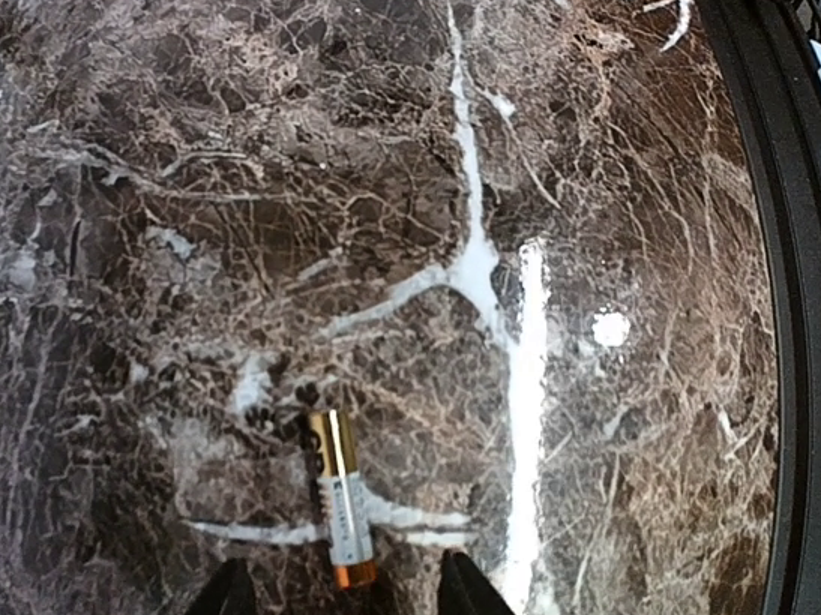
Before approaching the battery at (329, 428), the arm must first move 4 millimeters to the left and 11 millimeters up.
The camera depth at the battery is 122 millimeters.
